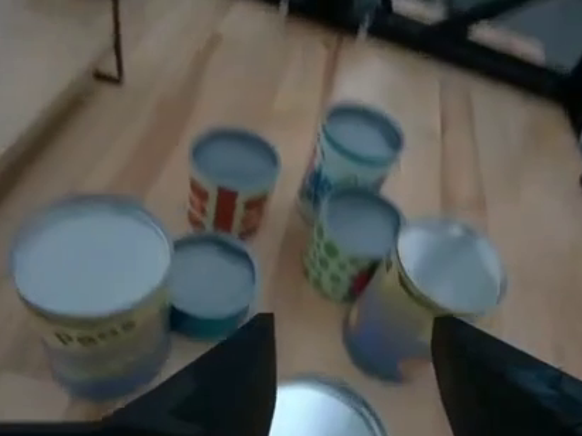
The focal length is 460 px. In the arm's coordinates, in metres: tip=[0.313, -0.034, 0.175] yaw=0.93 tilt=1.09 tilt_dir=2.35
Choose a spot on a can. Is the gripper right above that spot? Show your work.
Can: pixel (92, 249)
Going straight down, the gripper lands: below the image
Gap right in the image ≈ -0.093 m
Gap up in the image ≈ 0.085 m
Image right, in the arm's axes = (cos(yaw), sin(yaw)) = (cos(0.93), sin(0.93)) = (0.598, 0.802)
Image up, in the arm's axes = (-sin(yaw), cos(yaw)) = (-0.802, 0.598)
Move = gap right × image right + gap up × image up = -0.093 × (0.598, 0.802) + 0.085 × (-0.802, 0.598) = (-0.124, -0.024) m
Target = tip + move = (0.313, -0.034) + (-0.124, -0.024) = (0.189, -0.058) m
Length of the move = √((-0.124)² + (-0.024)²) = 0.126 m
Lined up (within 0.02 m)? 0.126 ≥ 0.02, so no
